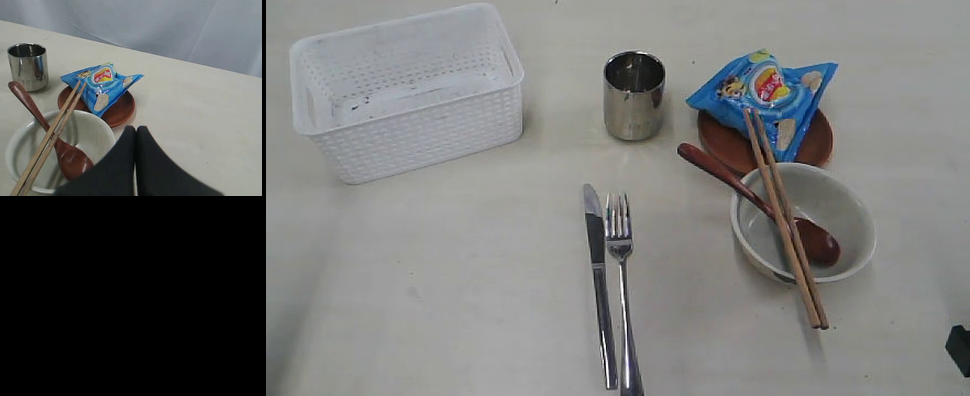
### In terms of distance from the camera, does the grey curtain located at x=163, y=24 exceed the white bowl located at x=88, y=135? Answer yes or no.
Yes.

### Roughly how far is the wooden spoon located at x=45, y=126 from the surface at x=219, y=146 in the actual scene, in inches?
12.0 inches.

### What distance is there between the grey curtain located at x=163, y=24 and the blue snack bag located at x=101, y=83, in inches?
22.5 inches.

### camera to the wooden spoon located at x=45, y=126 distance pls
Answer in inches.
10.5 inches.

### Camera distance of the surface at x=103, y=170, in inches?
2.7 inches.

